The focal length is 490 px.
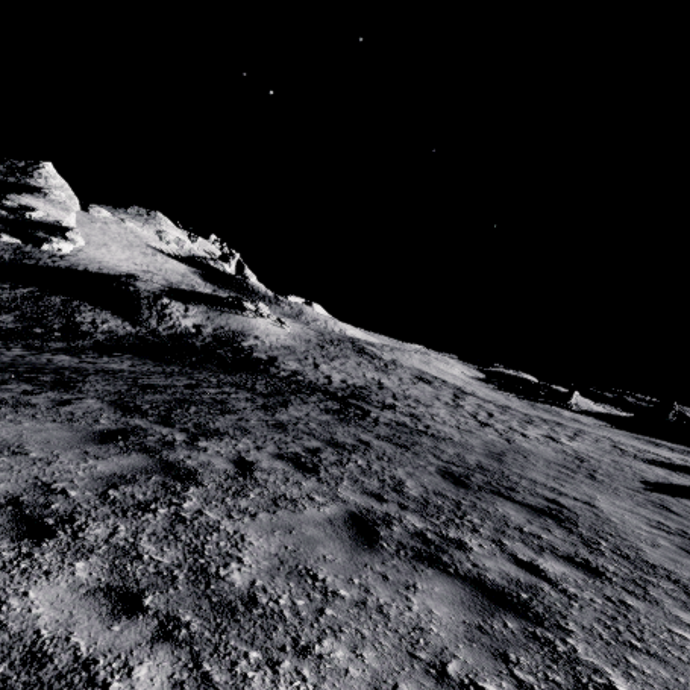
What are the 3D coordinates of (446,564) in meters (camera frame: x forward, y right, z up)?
(4.84, 1.06, -2.28)

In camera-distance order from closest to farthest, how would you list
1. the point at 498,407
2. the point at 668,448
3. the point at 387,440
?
the point at 387,440 → the point at 498,407 → the point at 668,448

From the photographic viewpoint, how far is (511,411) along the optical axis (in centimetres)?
3130

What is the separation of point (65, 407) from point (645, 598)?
30.1 ft

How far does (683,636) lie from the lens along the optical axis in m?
4.21

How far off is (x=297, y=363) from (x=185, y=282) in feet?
135

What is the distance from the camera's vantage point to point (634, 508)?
9914 millimetres

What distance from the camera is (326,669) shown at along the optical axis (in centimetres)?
288

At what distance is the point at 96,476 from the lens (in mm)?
5486

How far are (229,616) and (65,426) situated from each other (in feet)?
17.5

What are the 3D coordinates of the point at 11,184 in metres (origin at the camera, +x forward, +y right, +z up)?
(74.31, -47.16, 22.61)

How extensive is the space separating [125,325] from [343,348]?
18.2m

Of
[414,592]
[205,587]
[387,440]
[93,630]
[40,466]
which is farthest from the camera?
[387,440]

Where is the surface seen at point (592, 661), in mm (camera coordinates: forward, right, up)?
(3441, 1877, -2408)

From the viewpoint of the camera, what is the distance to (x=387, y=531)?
5512 mm

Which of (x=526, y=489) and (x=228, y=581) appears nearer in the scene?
(x=228, y=581)

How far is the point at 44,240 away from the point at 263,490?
56.8 meters

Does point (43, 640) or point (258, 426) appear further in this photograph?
point (258, 426)

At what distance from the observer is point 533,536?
6.48 m

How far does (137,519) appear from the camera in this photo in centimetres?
457

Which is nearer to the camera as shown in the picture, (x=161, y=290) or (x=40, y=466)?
(x=40, y=466)

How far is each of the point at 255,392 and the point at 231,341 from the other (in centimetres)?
1856

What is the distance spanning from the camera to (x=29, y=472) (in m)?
5.26
